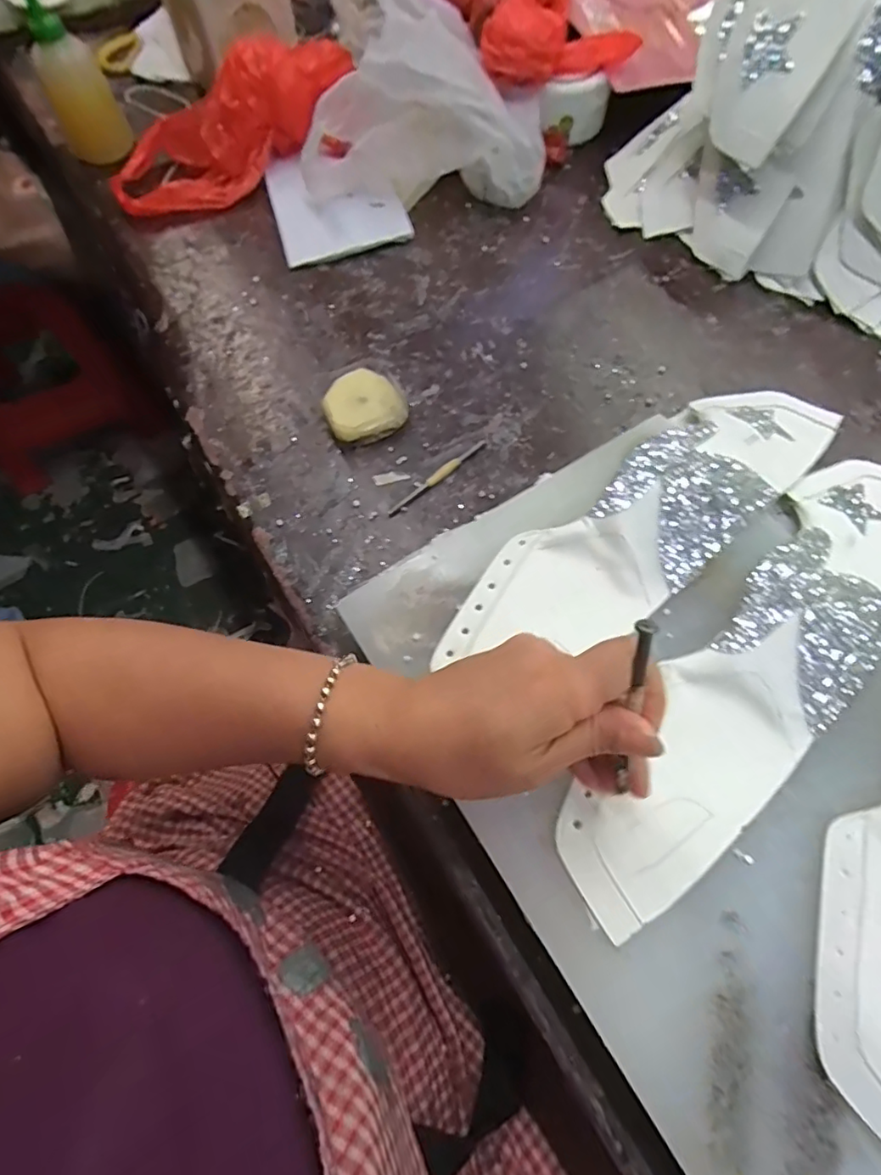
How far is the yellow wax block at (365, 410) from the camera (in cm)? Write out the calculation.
Endpoints: (321, 405), (408, 405)
Actual size ~ 7.2 cm
Size in the image = 408 - 321 = 87 px
Focal length ~ 570 px
Distance from the camera = focal length * actual size / size in the image = 570 * 7.2 / 87 = 47.2 cm
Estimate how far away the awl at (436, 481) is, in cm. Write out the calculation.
Endpoints: (388, 517), (483, 440)
Actual size ~ 9.6 cm
Size in the image = sqrt((483 - 388)**2 + (517 - 440)**2) = 122 px
Distance from the camera = focal length * actual size / size in the image = 570 * 9.6 / 122 = 44.9 cm
